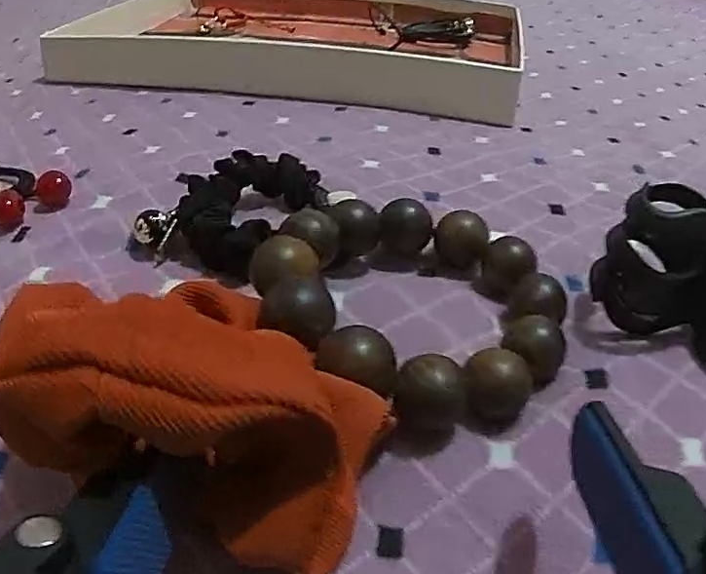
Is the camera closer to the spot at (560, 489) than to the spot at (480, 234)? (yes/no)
yes
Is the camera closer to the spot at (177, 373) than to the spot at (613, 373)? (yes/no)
yes
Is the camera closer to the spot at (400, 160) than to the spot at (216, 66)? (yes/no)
yes
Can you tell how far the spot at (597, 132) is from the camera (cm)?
about 32.9 cm
